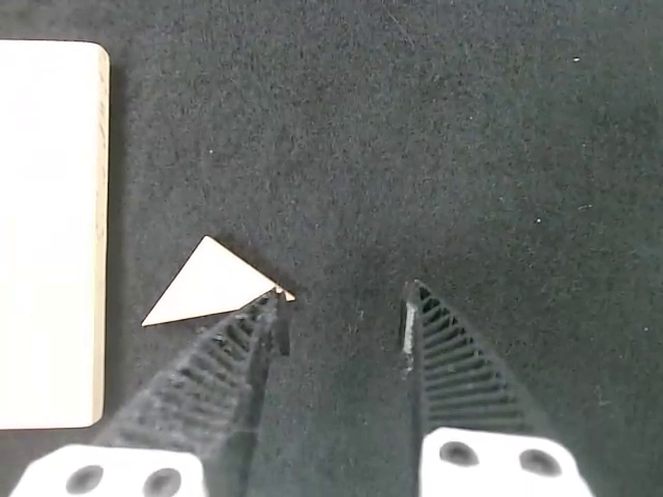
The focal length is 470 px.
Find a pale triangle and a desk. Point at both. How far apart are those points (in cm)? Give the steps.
Pale triangle: pixel (208, 285), depth: about 15.3 cm
Desk: pixel (466, 124), depth: about 17.2 cm
Gap in the image plane: about 10.6 cm
Depth gap = 17.2 - 15.3 = 1.9 cm
Distance = sqrt(gap in the image plane^2 + depth gap^2) = sqrt(10.6^2 + 1.9^2) = 10.8 cm
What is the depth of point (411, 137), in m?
0.170
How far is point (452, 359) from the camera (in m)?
0.100
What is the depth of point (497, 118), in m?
0.173
